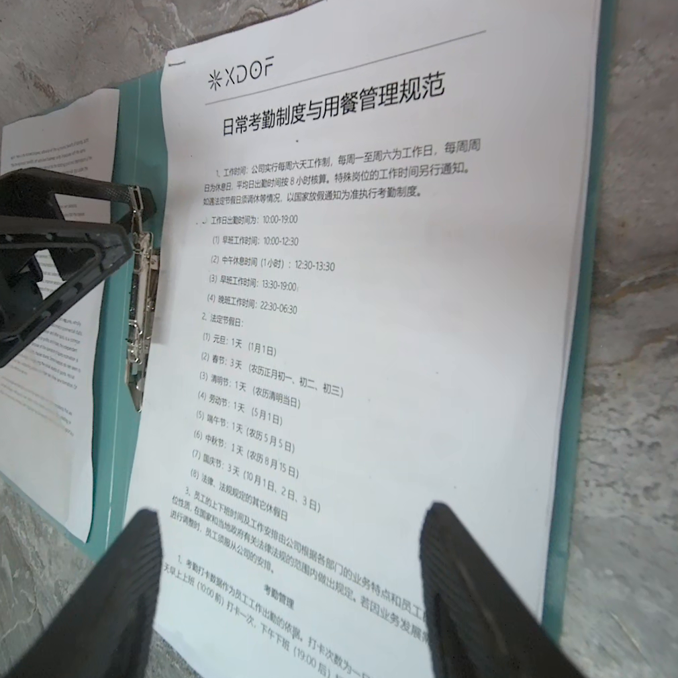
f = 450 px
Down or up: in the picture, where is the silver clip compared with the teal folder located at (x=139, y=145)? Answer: down
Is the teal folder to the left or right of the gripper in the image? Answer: left
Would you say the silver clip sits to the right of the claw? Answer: no
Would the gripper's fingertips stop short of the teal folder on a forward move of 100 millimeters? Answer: yes
